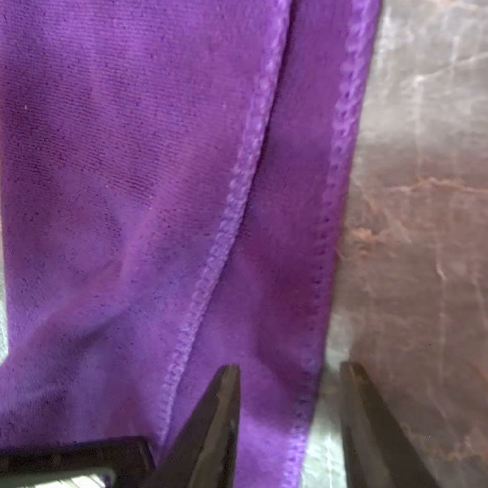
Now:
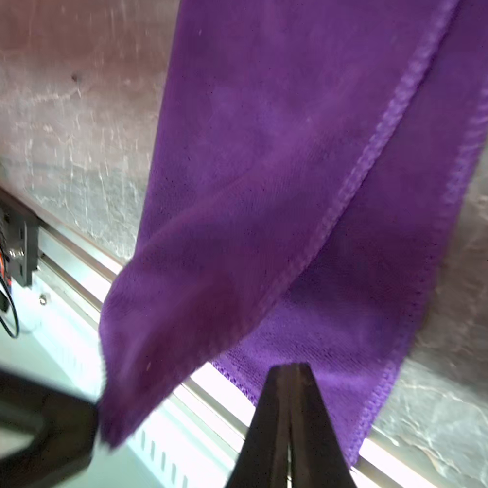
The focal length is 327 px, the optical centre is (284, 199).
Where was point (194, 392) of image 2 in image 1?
out of view
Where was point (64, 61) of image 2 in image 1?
out of view
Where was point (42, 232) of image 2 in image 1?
out of view
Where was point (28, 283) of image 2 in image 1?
out of view
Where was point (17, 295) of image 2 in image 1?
out of view
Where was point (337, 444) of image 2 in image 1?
on the gripper
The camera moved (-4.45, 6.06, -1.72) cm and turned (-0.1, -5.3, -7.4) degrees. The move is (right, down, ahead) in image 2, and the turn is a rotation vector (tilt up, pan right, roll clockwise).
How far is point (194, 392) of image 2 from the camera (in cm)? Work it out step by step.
Match in image 1: out of view, so can't triangulate
Depth: about 20.4 cm
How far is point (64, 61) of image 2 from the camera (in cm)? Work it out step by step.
Match in image 1: out of view, so can't triangulate
Depth: about 25.0 cm
